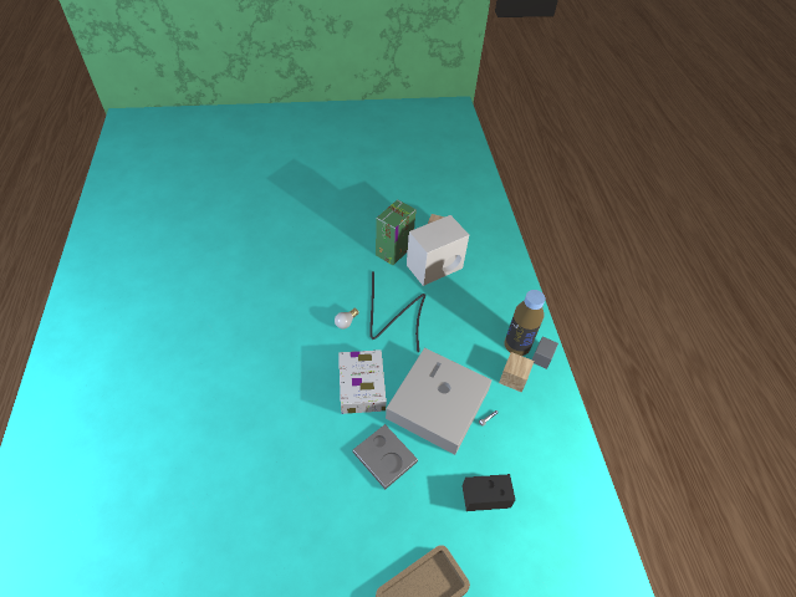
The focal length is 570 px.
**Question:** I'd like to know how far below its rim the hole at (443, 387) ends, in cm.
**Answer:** about 1.1 cm

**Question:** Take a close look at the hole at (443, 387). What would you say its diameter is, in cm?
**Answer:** about 2.2 cm

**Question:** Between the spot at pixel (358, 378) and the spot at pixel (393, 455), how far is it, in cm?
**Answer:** about 13.2 cm

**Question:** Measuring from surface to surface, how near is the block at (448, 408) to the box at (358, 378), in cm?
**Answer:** about 0.6 cm

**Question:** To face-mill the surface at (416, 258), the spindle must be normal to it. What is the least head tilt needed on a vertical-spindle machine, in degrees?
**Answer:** about 90°

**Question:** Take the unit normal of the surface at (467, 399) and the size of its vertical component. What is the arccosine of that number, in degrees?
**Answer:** about 0°

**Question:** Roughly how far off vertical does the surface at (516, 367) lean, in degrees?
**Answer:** about 89°

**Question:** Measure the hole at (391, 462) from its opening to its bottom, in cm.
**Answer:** about 0.5 cm

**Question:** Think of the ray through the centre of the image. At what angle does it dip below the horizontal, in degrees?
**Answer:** about 52°

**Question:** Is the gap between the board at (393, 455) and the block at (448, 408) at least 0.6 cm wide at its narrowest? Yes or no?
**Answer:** yes

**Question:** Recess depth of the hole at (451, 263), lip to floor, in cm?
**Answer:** about 1.3 cm

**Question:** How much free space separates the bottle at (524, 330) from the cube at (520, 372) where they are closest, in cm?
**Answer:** about 2.5 cm

